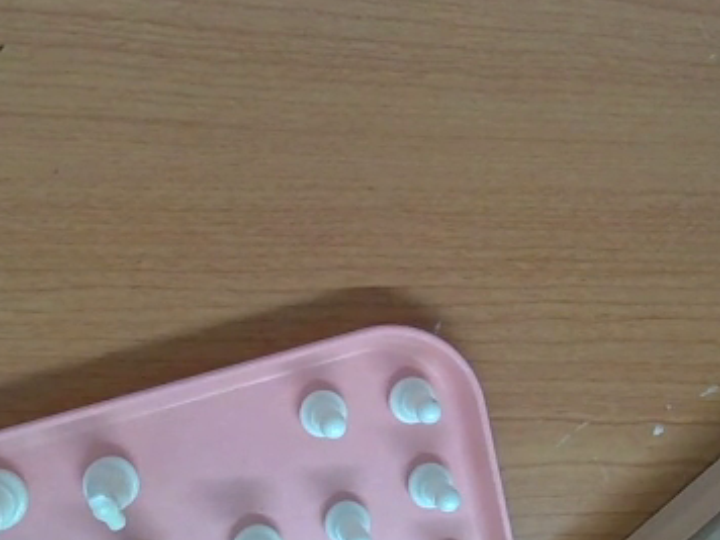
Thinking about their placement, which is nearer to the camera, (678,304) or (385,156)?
(385,156)

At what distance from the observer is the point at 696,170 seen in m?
0.295

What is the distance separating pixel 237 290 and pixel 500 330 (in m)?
0.093

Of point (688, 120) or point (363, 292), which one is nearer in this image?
point (363, 292)

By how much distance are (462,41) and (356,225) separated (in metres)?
0.070

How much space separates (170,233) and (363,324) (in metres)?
0.070

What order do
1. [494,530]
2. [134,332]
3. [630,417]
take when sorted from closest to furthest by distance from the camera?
[134,332] → [494,530] → [630,417]

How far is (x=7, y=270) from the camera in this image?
240mm

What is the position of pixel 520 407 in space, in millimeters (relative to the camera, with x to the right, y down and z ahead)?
(57, 49, 284)

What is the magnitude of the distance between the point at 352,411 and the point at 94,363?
87 mm

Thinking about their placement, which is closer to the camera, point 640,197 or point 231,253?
point 231,253

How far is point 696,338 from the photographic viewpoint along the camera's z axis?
29.9 cm

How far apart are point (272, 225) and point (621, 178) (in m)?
0.125

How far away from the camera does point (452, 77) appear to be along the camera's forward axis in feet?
0.891

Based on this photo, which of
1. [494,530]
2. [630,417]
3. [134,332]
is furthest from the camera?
[630,417]

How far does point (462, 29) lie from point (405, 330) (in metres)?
0.101

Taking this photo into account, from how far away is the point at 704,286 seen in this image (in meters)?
0.299

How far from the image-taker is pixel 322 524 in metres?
0.266

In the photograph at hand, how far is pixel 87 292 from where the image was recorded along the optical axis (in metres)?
0.247

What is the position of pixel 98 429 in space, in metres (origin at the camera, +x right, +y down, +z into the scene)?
(-0.084, 0.051, 0.246)

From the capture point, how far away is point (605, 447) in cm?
29.3

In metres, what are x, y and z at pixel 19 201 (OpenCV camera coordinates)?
(-0.105, -0.021, 0.240)

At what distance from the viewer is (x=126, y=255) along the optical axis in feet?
0.817
